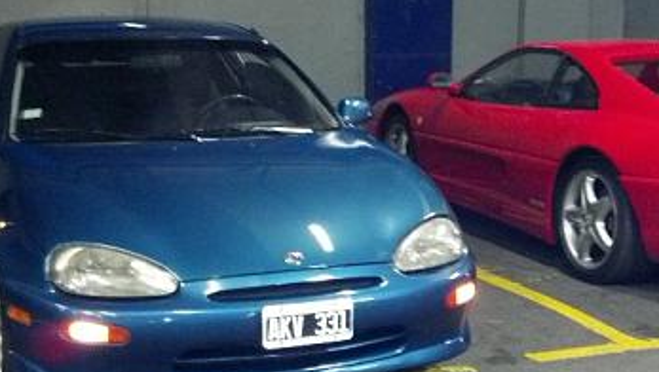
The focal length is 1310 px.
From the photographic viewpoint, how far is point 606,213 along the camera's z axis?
21.8 feet

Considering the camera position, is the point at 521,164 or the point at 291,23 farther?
the point at 291,23

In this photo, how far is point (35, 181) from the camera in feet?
15.8

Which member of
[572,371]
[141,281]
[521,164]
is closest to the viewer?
[141,281]

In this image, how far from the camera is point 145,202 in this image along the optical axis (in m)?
4.63

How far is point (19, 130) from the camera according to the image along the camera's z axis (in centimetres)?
537

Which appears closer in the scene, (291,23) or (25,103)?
(25,103)

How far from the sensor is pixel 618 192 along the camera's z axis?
6.44 meters

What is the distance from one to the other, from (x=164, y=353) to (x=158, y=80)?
177 centimetres

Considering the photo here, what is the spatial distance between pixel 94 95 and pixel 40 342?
1.52 metres

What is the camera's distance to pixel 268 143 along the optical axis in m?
5.31

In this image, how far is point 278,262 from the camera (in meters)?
4.41

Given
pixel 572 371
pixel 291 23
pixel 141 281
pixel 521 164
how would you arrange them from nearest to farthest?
pixel 141 281 → pixel 572 371 → pixel 521 164 → pixel 291 23

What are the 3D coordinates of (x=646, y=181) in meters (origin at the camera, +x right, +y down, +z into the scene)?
(1.52, -0.02, 6.23)

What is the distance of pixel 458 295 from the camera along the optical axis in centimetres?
472

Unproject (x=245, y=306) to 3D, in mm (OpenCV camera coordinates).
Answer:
(-270, 391, 4287)

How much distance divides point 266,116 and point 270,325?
5.12ft

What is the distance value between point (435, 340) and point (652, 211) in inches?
77.8

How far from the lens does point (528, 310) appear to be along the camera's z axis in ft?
20.6

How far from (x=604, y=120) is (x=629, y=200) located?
0.48m

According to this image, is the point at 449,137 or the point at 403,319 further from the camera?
the point at 449,137

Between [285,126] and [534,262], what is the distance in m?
2.25

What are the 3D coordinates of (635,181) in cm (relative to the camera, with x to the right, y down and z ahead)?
(148, -2, 630)
